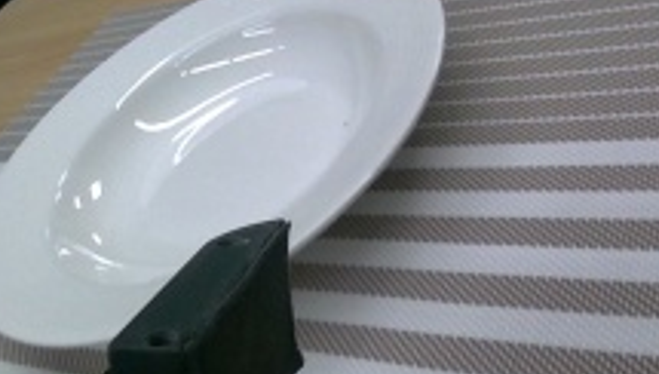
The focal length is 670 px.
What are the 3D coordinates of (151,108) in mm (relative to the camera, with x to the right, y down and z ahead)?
(-83, -37, 343)

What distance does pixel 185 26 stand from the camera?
35.7 centimetres

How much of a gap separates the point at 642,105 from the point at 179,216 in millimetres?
196

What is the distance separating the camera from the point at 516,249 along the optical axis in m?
0.20

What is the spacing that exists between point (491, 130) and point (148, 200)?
164mm

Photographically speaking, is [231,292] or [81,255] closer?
[231,292]

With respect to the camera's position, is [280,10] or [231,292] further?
[280,10]

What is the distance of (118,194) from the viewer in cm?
32.4

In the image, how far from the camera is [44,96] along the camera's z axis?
0.48m

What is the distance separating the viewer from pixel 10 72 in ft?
1.78

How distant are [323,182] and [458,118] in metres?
0.07

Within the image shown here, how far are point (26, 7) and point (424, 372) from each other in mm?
582

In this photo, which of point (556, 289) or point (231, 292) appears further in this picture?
point (556, 289)

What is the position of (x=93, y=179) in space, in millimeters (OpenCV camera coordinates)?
(-103, -3, 323)

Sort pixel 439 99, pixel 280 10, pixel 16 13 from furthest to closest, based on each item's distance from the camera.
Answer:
1. pixel 16 13
2. pixel 280 10
3. pixel 439 99

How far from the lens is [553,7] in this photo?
0.28m

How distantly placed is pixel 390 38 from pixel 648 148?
0.11 meters

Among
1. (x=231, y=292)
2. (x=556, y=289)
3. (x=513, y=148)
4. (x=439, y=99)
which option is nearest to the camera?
(x=231, y=292)

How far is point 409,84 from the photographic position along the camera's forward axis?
230 millimetres

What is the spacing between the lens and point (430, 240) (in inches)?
8.81

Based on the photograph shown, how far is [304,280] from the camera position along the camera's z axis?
9.48 inches

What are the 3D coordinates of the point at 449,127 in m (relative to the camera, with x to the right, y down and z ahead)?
(0.047, -0.023, 0.259)

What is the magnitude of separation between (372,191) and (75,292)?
0.11 m
